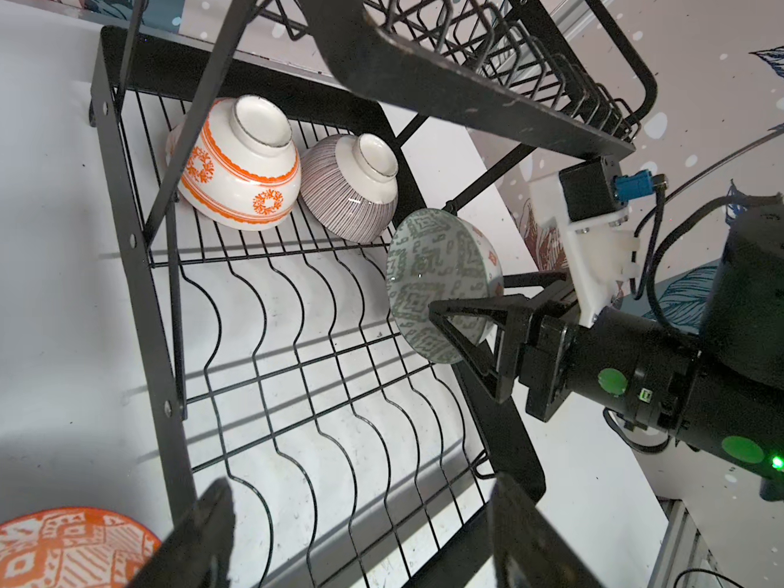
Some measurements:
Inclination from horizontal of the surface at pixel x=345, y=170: 36 degrees
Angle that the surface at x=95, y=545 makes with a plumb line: 21 degrees
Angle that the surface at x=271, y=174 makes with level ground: 29 degrees
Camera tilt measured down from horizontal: 42 degrees
